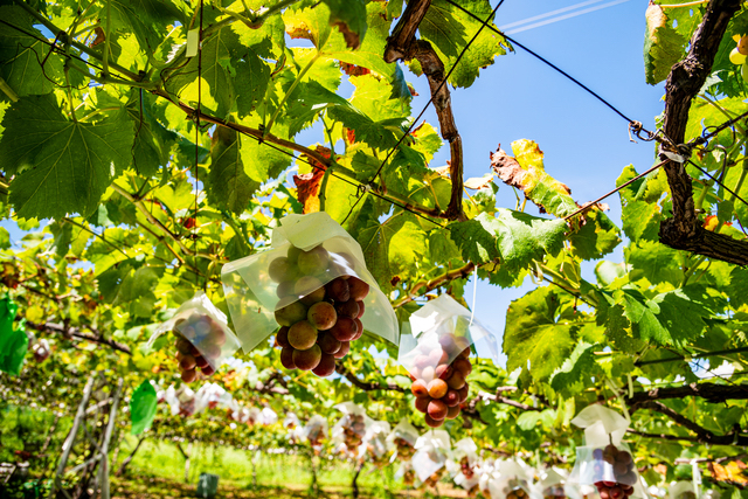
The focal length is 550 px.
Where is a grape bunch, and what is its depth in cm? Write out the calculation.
Position in the image: (316, 311)
Opposite edges: (307, 251), (324, 376)
Apparent size = sqrt((324 - 307)^2 + (376 - 251)^2) = 126 px
Real size: about 18.0 cm
Depth = focal length * real size / apparent size = 550 * 18.0 / 126 = 78.6 cm
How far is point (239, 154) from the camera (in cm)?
112.5
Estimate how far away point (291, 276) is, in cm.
79.5
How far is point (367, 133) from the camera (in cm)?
92.2
